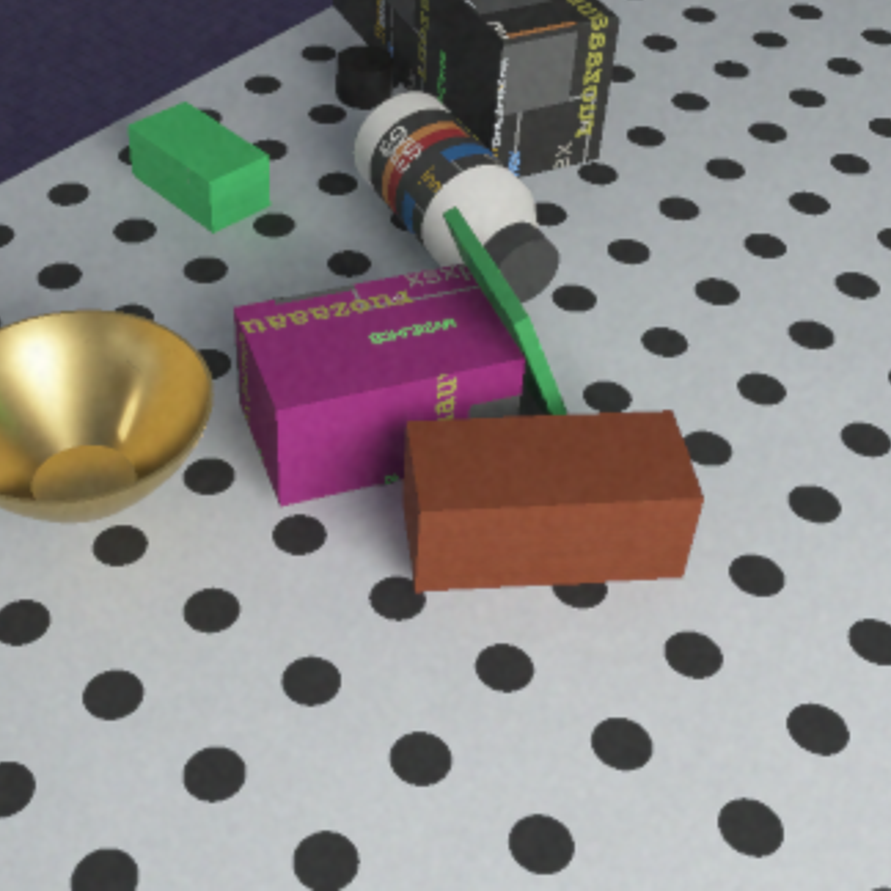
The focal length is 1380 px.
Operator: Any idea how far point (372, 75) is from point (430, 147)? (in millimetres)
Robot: 111 mm
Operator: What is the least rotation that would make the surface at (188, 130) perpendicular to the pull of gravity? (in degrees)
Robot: 0 deg
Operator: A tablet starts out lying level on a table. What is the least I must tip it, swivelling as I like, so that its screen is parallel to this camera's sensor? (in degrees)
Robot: 46 deg
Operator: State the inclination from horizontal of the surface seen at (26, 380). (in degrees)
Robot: 54 deg
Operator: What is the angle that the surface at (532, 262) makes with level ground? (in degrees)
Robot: 90 deg
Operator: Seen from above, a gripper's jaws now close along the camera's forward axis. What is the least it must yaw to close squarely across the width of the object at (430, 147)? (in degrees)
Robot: 61 deg
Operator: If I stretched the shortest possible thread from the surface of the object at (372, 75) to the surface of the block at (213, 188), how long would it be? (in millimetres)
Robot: 81 mm
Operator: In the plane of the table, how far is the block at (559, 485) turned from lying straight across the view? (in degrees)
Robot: 7 deg
